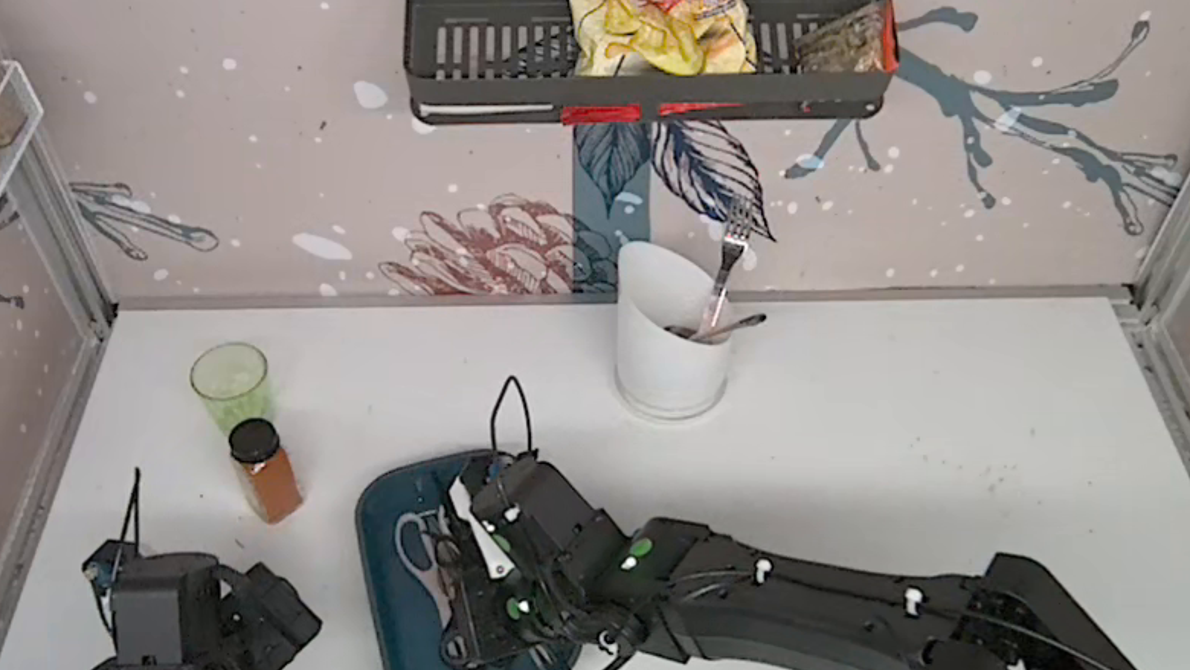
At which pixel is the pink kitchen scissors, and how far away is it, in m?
(421, 537), 1.017 m
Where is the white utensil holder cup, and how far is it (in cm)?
(662, 359), 101.0 cm
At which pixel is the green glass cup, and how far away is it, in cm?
(235, 380), 111.6 cm
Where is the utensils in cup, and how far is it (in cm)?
(711, 327), 108.9 cm
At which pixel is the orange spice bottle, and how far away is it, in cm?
(267, 470), 100.3 cm
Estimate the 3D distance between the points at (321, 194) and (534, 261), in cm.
24.3
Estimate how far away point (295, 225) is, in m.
1.219
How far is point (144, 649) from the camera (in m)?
0.647
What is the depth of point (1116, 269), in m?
1.249
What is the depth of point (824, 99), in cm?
92.2
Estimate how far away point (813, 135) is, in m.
1.151
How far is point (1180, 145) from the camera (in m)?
1.158
